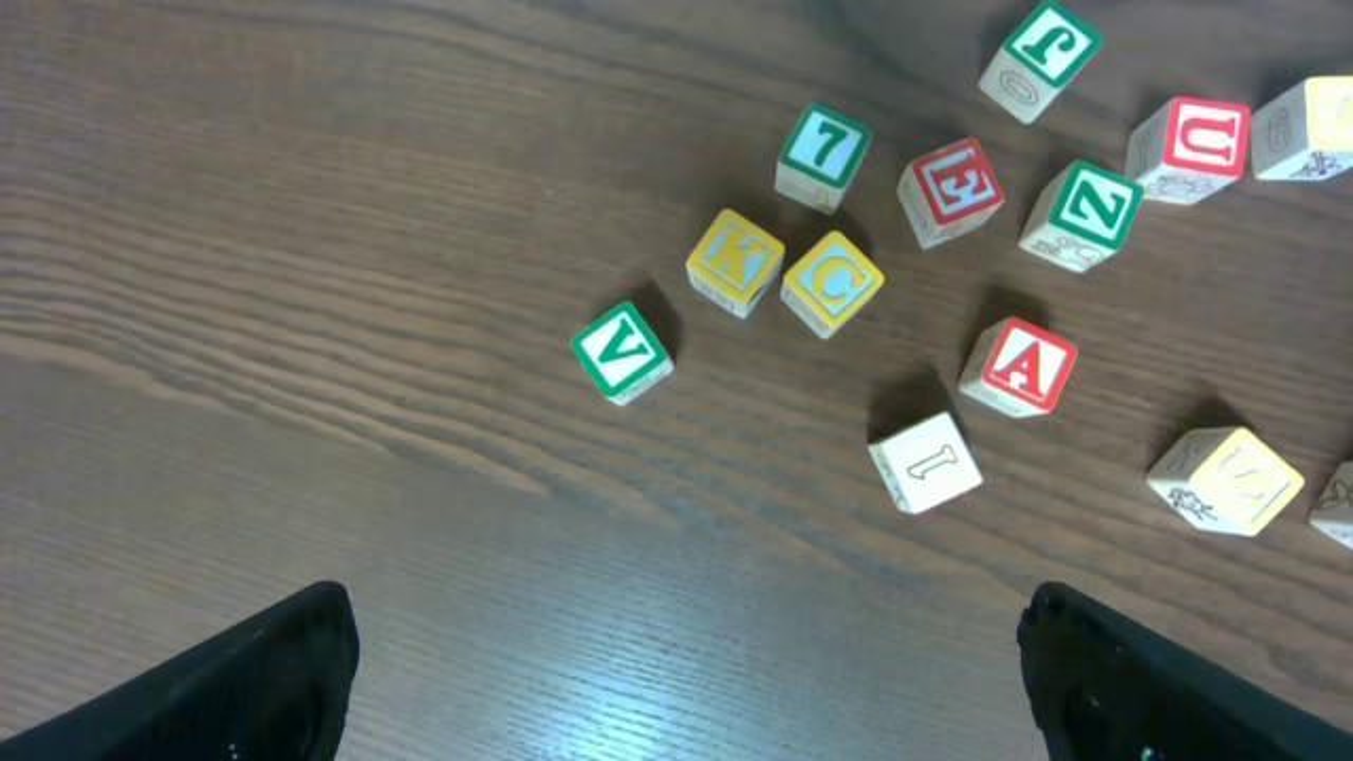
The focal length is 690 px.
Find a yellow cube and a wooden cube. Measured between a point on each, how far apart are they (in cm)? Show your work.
Yellow cube: at (833, 282), depth ≈ 27.2 cm
Wooden cube: at (952, 193), depth ≈ 27.3 cm
Difference across the image ≈ 6.0 cm
Depth difference = 27.3 - 27.2 = 0.1 cm
Straight-line distance = sqrt(difference across the image^2 + depth difference^2) = sqrt(6.0^2 + 0.1^2) = 6.0 cm
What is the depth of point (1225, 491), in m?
0.251
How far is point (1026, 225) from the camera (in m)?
0.296
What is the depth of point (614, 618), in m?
0.293
